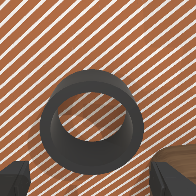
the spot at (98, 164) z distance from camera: 228 millimetres
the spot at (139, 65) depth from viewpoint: 242 millimetres
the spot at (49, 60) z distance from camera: 238 millimetres
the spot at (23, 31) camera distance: 228 millimetres
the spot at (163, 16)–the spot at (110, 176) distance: 193 millimetres
